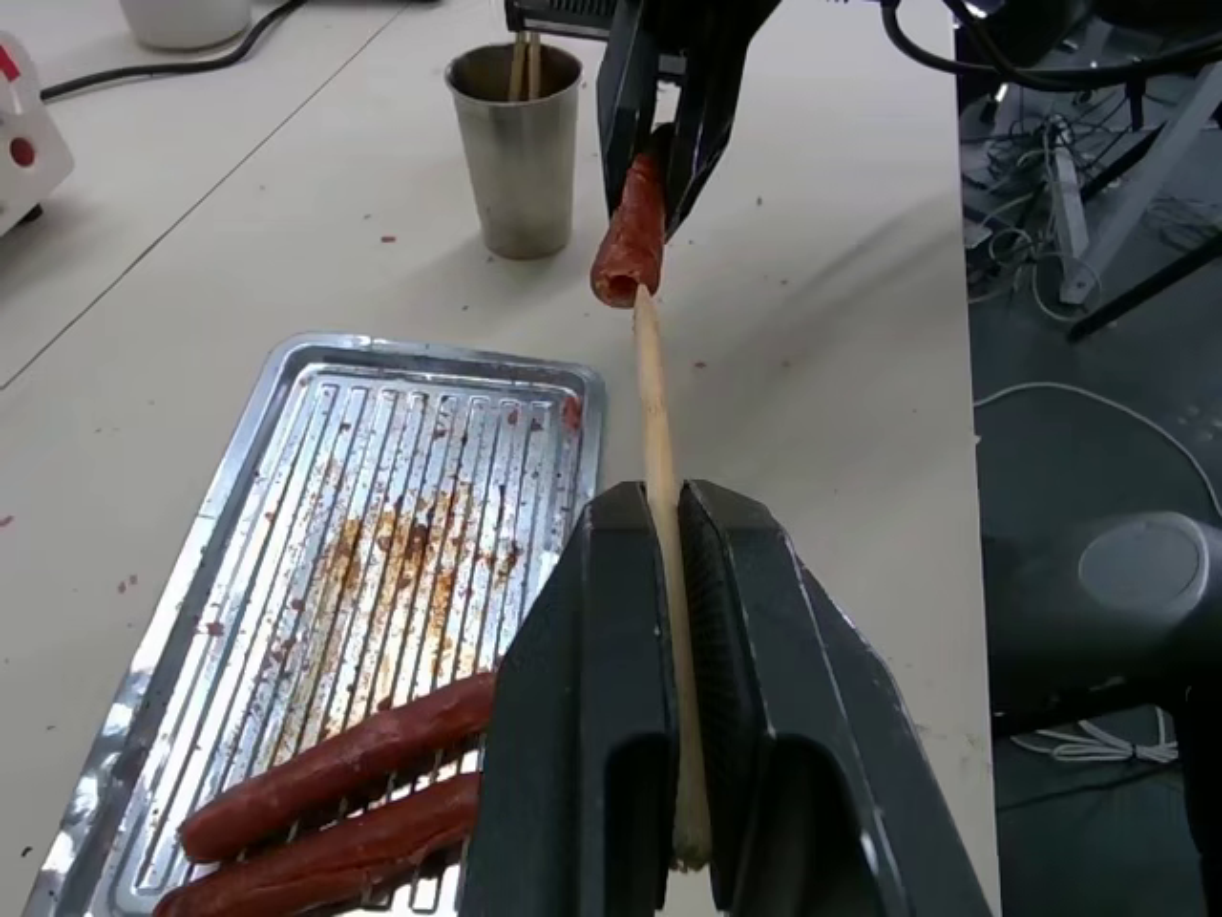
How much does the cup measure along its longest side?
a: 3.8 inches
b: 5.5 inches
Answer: a
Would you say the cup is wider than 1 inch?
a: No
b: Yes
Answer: b
